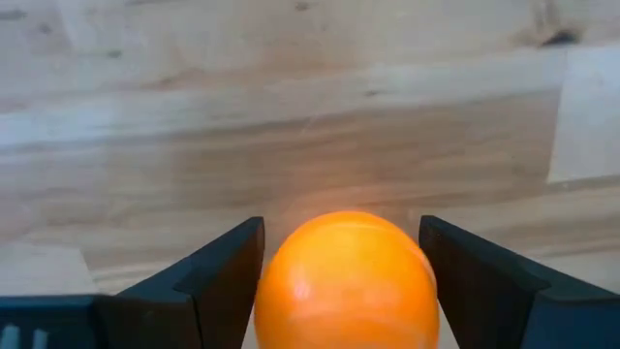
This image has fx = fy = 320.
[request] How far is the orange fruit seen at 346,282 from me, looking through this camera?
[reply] 73 mm
